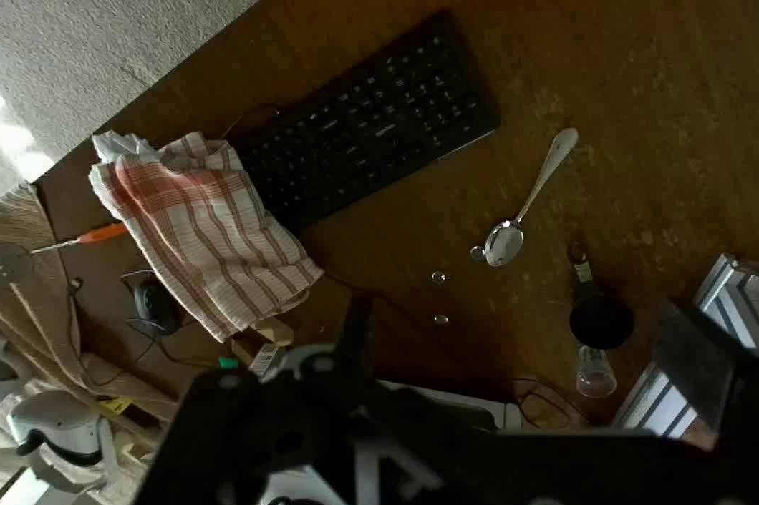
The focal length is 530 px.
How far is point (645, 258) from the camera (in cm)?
65.5
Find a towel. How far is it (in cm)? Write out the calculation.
Position in the image: (233, 265)
Edge pixels: (144, 144), (270, 316)
Size in the image = √((270 - 144)² + (316 - 144)²) = 213 px
Real size ≈ 27.9 cm
Distance = focal length × real size / size in the image = 530 × 27.9 / 213 = 69.4 cm
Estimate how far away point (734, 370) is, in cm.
12.4
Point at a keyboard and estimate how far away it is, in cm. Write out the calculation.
Position in the image: (404, 109)
Edge pixels: (339, 77), (395, 182)
Size in the image = √((395 - 339)² + (182 - 77)²) = 119 px
Real size ≈ 13.6 cm
Distance = focal length × real size / size in the image = 530 × 13.6 / 119 = 60.6 cm
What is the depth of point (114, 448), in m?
1.07
